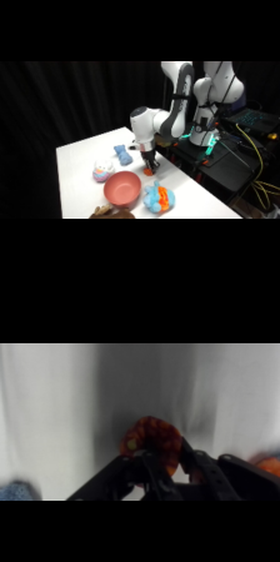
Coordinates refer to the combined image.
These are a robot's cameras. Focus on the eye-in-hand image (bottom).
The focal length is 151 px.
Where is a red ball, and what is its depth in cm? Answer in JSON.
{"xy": [151, 441], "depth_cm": 14.0}
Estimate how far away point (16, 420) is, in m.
0.161
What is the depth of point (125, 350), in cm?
16.0
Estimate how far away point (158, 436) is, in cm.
13.8
